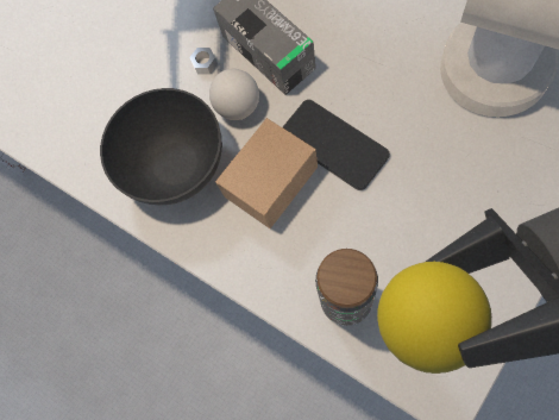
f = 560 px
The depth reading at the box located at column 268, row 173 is 69.1 cm.
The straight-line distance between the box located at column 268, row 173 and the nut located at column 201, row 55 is 23.5 cm.
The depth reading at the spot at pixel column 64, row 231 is 166.8 cm.
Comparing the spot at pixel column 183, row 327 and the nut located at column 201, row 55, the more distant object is the spot at pixel column 183, row 327.
